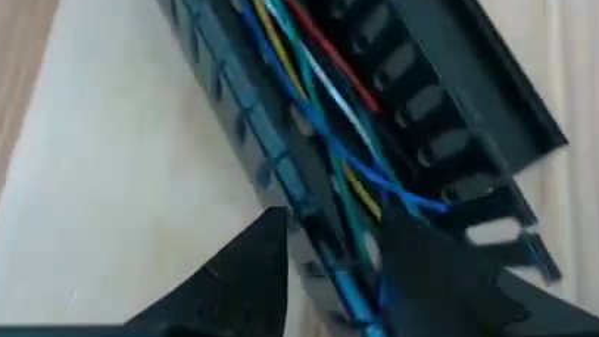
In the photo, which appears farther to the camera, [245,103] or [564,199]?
[564,199]

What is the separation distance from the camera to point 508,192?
0.443 ft

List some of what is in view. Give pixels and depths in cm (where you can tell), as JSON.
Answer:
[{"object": "cables", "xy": [289, 66]}, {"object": "duct", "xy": [324, 242], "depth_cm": 13.4}]

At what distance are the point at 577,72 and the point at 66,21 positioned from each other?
20.4 cm

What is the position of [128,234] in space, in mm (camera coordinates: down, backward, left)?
(21, -153, 55)

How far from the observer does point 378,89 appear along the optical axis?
6.21 inches

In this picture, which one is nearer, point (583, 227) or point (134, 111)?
point (134, 111)

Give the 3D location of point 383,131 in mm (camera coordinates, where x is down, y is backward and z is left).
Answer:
(-12, -158, -28)

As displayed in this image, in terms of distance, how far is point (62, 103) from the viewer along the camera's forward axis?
15.6 cm

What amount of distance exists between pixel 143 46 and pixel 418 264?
127mm

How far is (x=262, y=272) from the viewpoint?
7.3 cm

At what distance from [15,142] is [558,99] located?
20.6 centimetres

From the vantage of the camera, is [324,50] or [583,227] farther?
[583,227]

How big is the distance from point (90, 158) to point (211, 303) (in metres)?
0.110

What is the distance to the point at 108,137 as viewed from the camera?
0.515 feet

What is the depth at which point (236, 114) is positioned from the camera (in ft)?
0.470

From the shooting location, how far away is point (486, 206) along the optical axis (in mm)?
142

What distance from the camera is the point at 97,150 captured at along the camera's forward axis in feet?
0.510
